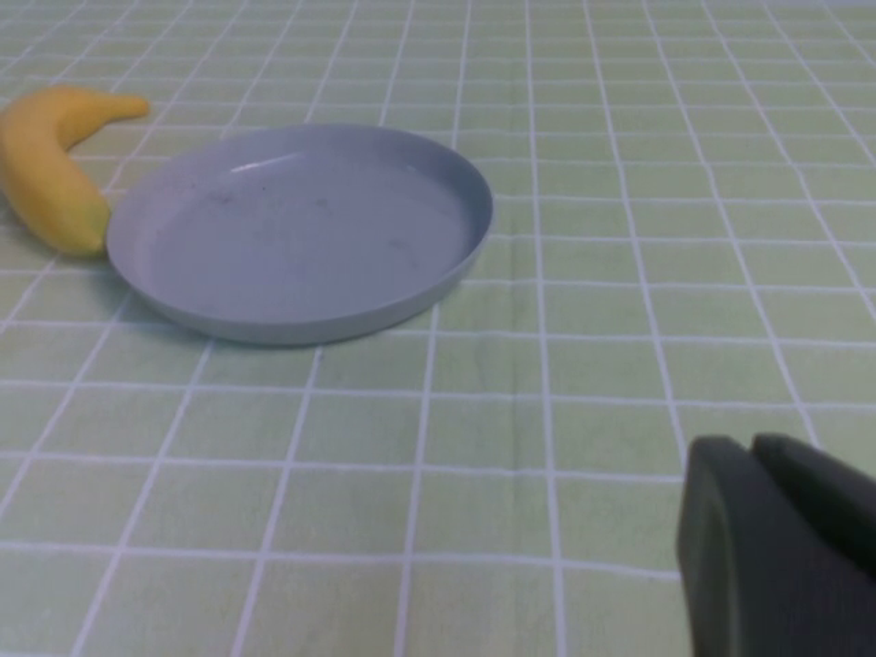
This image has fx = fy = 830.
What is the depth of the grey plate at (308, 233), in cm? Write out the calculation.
Physical size: about 18.4 cm
Opposite edges: (107, 235), (485, 235)
Size in pixels = 485 - 107 = 378 px
Depth = focal length * physical size / size in pixels = 830 * 18.4 / 378 = 40.4 cm
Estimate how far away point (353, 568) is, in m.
0.279
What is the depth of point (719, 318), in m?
0.376
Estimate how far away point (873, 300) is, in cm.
38.6
